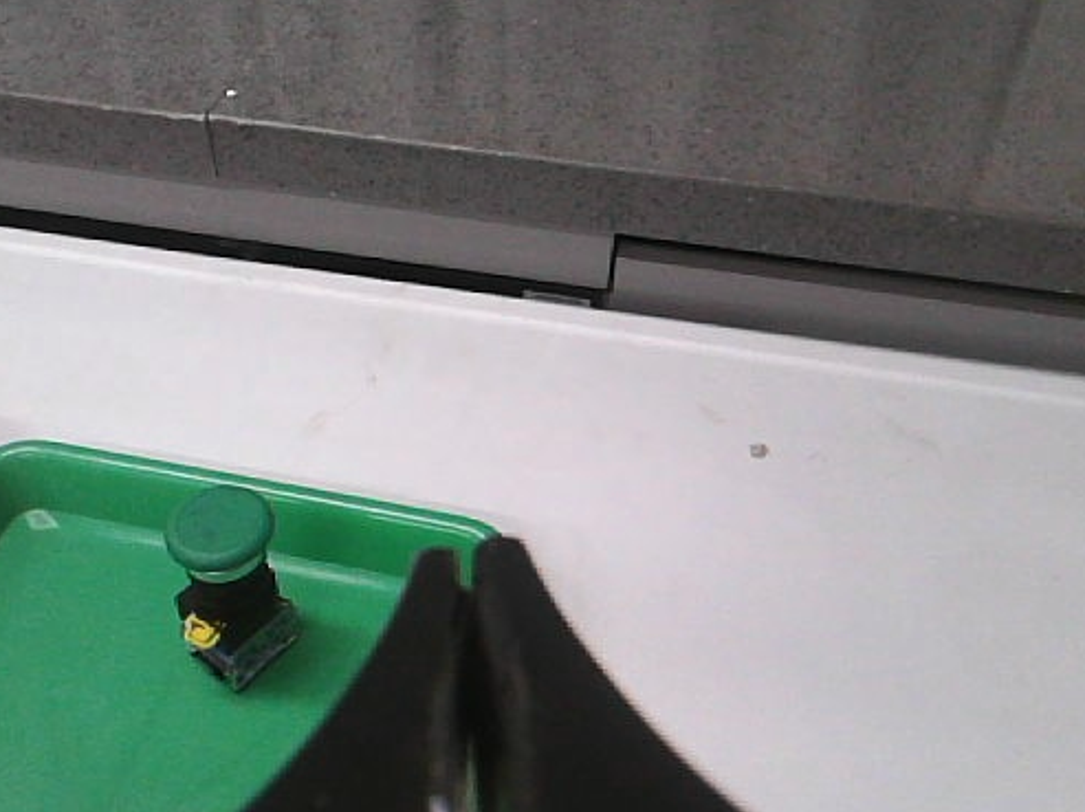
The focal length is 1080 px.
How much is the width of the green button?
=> 0.037 meters
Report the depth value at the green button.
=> 0.389 meters
